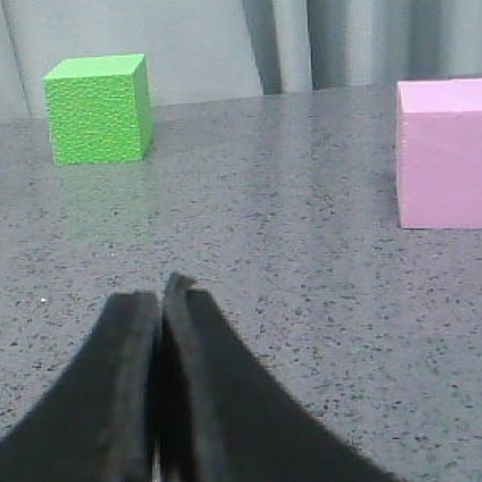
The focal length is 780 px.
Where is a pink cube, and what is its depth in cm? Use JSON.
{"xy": [471, 137], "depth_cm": 35.8}
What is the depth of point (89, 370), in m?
0.092
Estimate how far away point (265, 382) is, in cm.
8.9
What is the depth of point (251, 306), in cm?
32.4
